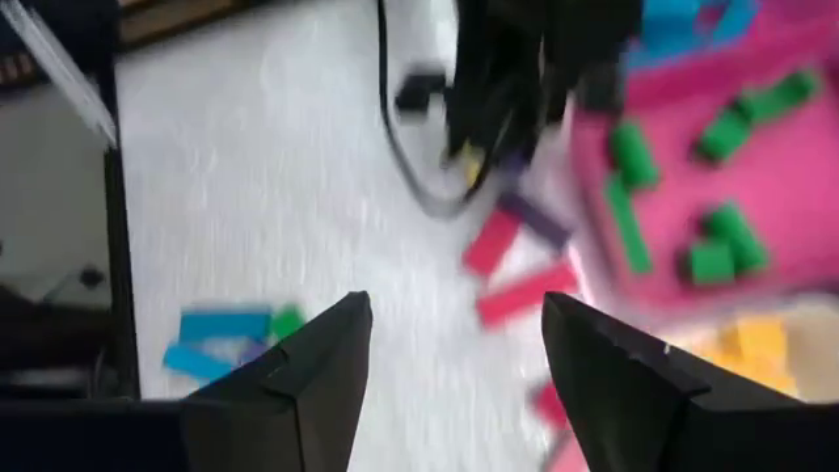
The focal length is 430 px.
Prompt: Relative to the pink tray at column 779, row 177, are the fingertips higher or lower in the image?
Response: Lower

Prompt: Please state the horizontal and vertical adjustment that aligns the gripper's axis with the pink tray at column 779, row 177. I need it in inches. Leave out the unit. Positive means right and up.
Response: [12.2, -1.1]

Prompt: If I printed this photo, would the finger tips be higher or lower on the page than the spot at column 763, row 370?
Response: Higher

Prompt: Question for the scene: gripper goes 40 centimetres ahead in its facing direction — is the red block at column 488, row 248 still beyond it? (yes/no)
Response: No

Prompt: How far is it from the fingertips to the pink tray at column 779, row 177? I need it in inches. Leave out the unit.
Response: 16.3

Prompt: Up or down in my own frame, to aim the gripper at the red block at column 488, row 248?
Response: down

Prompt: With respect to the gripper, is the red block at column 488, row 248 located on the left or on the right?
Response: right

